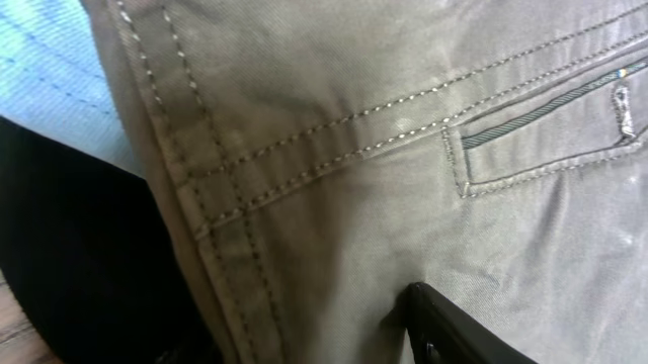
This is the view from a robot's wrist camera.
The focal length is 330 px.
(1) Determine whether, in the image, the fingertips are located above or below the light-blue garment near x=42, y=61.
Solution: below
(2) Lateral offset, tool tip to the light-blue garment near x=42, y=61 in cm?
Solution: left 5.5 centimeters
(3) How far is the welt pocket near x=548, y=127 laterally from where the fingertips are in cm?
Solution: right 6.7 centimeters
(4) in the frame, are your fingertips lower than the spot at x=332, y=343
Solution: no
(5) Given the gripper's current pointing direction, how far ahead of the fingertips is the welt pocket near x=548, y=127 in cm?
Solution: ~2.2 centimeters
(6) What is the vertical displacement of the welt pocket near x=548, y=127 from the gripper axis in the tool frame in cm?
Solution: up 4.6 centimeters
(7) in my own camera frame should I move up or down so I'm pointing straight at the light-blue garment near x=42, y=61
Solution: up
